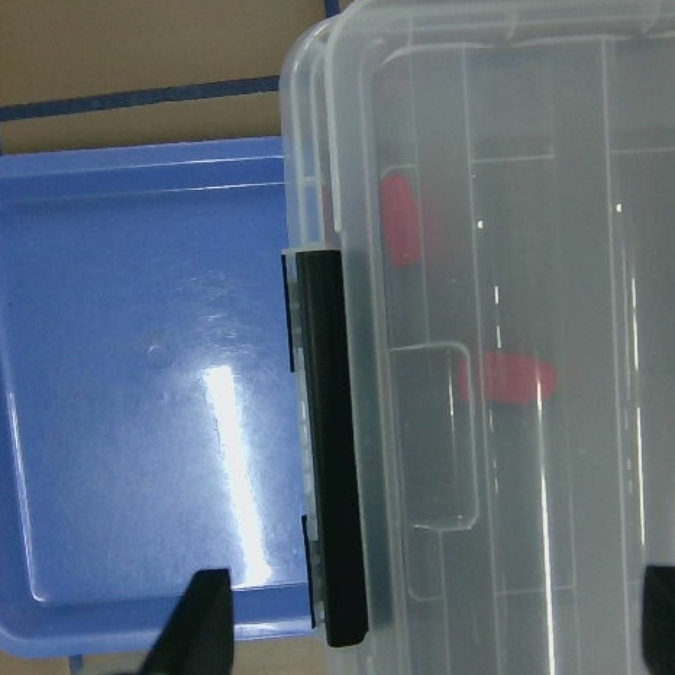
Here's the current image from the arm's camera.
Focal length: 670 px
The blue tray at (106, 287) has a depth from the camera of 0.459 metres.
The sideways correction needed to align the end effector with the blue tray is 0.206 metres left.
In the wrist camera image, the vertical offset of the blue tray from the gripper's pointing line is 0.057 metres up.
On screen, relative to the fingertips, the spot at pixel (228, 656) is lower.
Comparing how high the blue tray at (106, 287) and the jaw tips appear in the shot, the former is higher.
